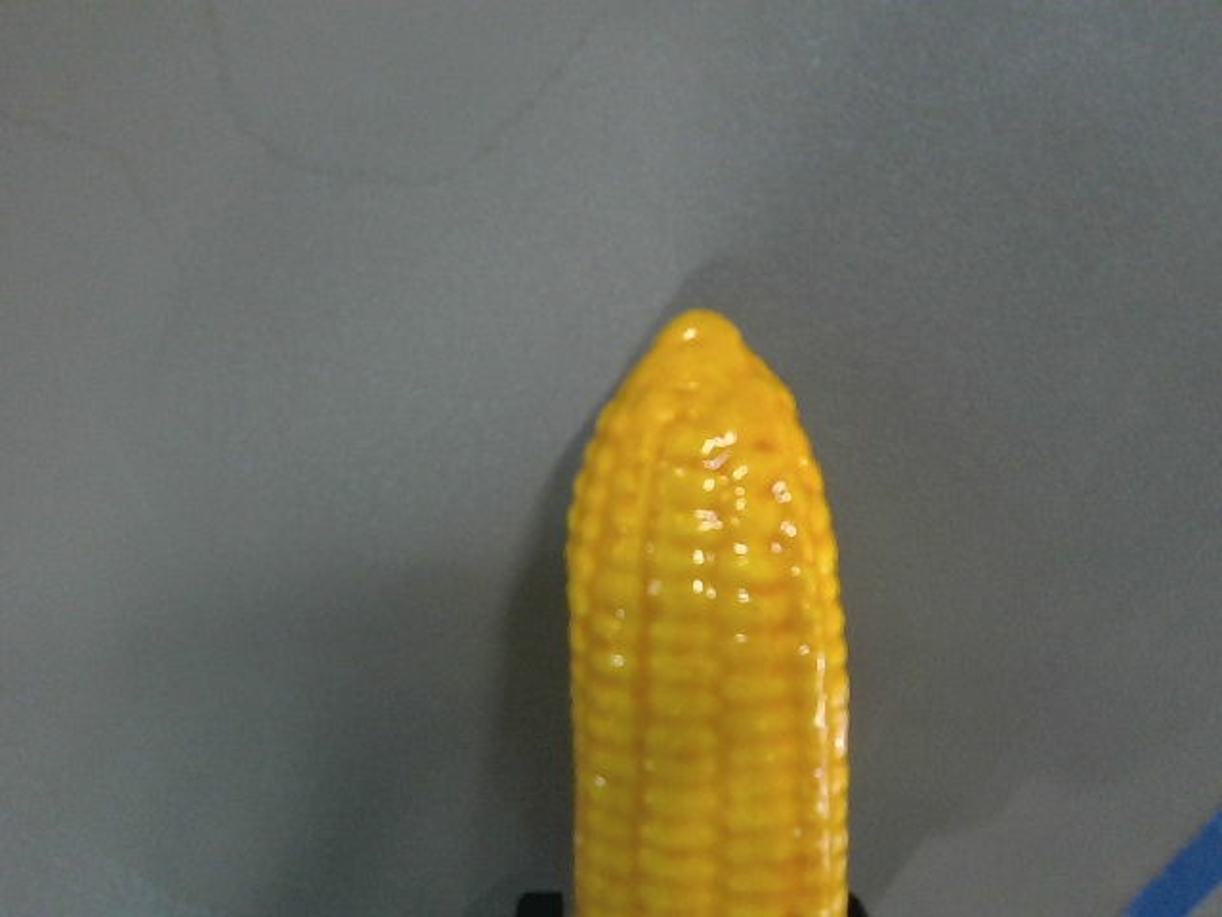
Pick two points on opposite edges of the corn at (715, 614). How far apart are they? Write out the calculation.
Real size ≈ 3.9 cm
Edge pixels: (569, 618), (842, 612)
Apparent size = sqrt((842 - 569)^2 + (618 - 612)^2) = 273 px
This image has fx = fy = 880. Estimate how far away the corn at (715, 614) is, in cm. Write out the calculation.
Distance from the camera = focal length * real size / apparent size = 880 * 3.9 / 273 = 12.6 cm
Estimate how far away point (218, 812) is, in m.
0.16
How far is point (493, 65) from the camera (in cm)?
13.6
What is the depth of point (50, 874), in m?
0.17
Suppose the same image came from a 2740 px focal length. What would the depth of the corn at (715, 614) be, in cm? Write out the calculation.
Distance from the camera = focal length * real size / apparent size = 2740 * 3.9 / 273 = 39.1 cm
